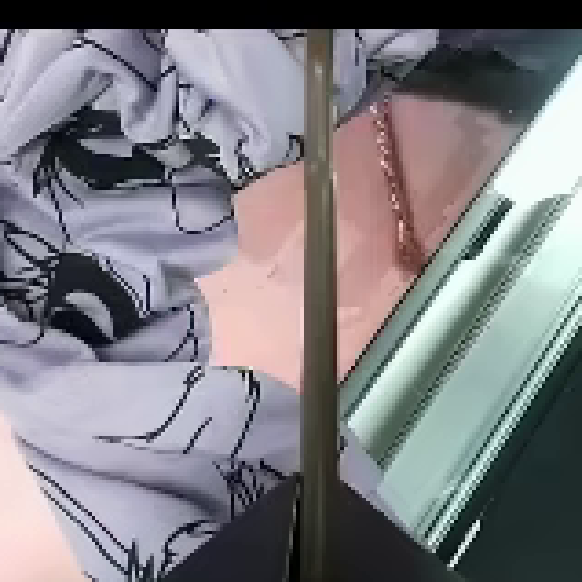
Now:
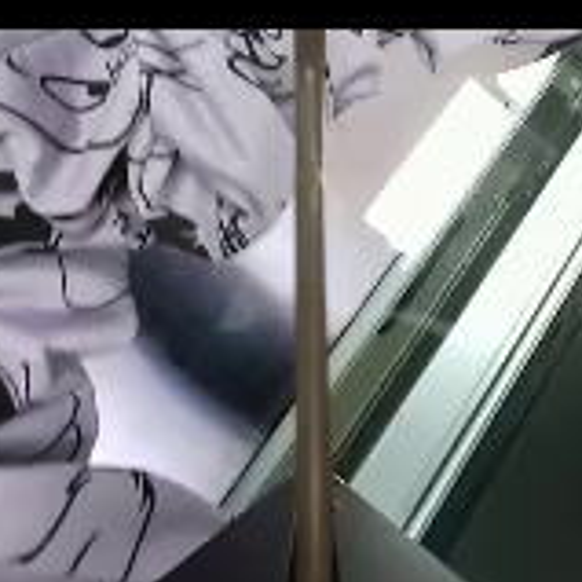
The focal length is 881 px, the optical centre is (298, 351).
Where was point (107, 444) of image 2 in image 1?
[221, 353]
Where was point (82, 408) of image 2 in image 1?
[197, 321]
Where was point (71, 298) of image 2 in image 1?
[183, 224]
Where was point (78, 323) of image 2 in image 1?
[188, 243]
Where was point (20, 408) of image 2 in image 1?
[144, 316]
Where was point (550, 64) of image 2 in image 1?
out of view
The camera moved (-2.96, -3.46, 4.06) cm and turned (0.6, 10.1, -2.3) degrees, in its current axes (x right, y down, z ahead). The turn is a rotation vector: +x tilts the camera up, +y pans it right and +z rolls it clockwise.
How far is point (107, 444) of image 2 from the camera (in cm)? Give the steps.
Match in image 1: (221, 353)
Lens distortion: small
Without the rotation = (221, 353) rotated by (-0.6, -10.1, 2.3) degrees = (60, 356)
Disparity in y = 356 - 444 = -88 px
Pixels from centre = 356 - 351 = 5 px
Depth = (focal length * move down - pixels from centre * move ahead) / disparity = (881 * (-3.46) - 5 * 4.06) / (-88) = (-3048.26 - 20.3) / (-88) = -3068.56 / (-88) = 34.9 cm
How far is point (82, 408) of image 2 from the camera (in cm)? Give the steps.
Match in image 1: (197, 321)
Lens distortion: small
Without the rotation = (197, 321) rotated by (-0.6, -10.1, 2.3) degrees = (36, 322)
Disparity in y = 322 - 408 = -86 px
Pixels from centre = 322 - 351 = -29 px
Depth = (focal length * move down - pixels from centre * move ahead) / disparity = (881 * (-3.46) - (-29) * 4.06) / (-86) = (-3048.26 - (-117.74)) / (-86) = -2930.52 / (-86) = 34.1 cm
